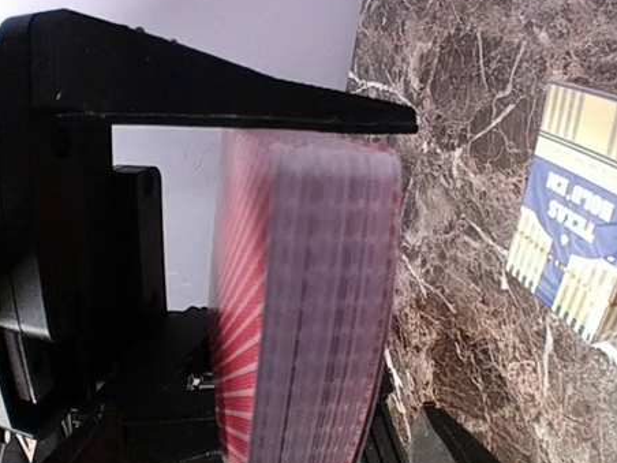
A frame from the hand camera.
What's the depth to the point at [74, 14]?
Around 7.4 centimetres.

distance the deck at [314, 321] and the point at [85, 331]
Around 7.7 centimetres.

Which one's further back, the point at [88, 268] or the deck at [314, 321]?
The point at [88, 268].

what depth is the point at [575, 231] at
Around 16.7 centimetres.

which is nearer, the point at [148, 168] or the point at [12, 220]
The point at [12, 220].

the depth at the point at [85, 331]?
Around 10.6 centimetres.

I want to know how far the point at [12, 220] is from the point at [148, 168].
Around 5.7 centimetres.

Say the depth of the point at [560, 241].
Around 17.5 centimetres.

